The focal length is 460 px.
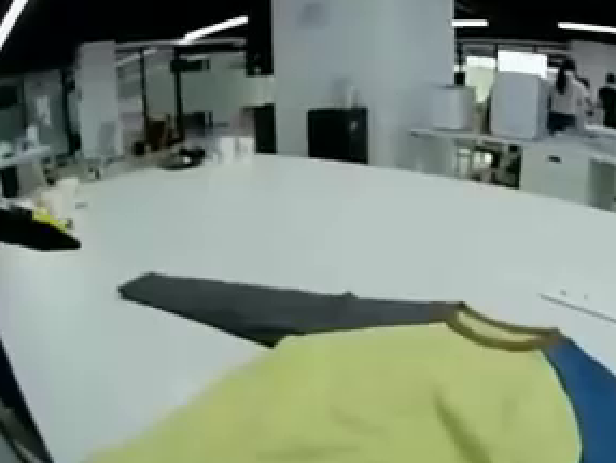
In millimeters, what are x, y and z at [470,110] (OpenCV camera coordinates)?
(982, -775, 2641)

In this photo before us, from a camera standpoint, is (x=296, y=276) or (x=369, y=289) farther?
(x=296, y=276)

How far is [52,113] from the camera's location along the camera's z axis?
207.46 inches

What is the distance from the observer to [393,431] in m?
0.334

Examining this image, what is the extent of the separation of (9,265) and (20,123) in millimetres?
5483

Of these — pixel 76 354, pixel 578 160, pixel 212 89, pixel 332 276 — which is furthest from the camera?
pixel 212 89

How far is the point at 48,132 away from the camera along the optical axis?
17.269ft

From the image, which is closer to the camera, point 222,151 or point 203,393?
point 203,393

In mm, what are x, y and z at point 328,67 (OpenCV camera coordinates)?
(125, -1176, 3116)

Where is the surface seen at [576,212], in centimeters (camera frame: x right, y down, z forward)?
(61.9, -6.5, 93.4)

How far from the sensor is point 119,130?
5.751 metres

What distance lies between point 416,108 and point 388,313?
9.421ft

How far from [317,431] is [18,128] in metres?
6.234

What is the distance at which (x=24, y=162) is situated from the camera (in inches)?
183.00

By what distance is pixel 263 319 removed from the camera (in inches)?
21.05

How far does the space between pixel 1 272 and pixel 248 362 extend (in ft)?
2.160

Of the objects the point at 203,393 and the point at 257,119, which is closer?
the point at 203,393

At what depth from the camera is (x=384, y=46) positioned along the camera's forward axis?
2.843 m

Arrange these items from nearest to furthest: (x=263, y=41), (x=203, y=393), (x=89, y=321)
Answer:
(x=203, y=393) → (x=89, y=321) → (x=263, y=41)

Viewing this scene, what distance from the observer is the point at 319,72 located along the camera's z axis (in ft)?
10.428

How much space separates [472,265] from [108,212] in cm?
91.9

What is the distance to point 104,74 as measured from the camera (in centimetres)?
553.4

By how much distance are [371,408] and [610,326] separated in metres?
0.336
